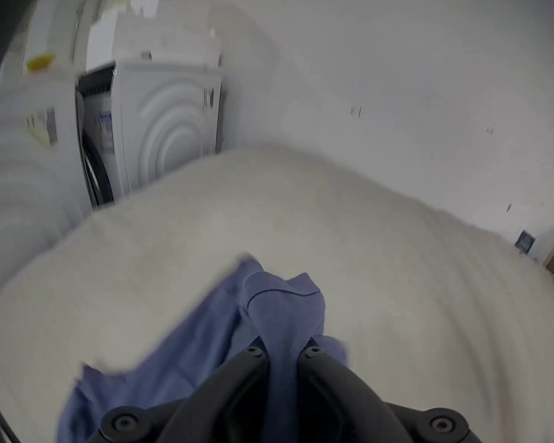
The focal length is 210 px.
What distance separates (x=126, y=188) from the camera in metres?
0.547

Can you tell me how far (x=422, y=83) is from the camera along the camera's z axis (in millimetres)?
670

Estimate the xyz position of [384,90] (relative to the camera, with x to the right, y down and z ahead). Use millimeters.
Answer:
(455, -582, 753)

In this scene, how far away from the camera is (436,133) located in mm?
747

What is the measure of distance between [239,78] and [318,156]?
22.03 inches

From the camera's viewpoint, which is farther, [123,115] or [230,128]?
[230,128]

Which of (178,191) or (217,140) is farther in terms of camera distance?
(217,140)

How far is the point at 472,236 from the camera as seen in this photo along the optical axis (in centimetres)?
72.6

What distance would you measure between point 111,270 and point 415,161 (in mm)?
1126

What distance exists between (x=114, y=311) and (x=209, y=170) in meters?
0.488

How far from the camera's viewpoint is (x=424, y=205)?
2.869ft

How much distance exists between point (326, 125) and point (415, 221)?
0.571 m

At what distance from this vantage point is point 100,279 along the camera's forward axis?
0.814 feet

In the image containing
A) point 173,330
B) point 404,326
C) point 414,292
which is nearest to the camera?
point 173,330

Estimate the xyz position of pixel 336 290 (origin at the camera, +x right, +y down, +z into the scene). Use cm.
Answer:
(9.7, 11.1, 32.8)

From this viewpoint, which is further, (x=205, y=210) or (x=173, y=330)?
(x=205, y=210)

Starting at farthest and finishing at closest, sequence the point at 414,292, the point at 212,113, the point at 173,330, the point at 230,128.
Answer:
the point at 230,128 → the point at 212,113 → the point at 414,292 → the point at 173,330

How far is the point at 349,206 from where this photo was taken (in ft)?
1.969

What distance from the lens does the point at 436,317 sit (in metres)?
0.302

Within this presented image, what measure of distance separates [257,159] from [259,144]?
1.046ft

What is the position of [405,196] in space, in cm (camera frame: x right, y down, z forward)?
(60.4, -13.0, 89.4)

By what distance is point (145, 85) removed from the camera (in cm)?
47.3

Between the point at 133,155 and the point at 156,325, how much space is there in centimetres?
53.3
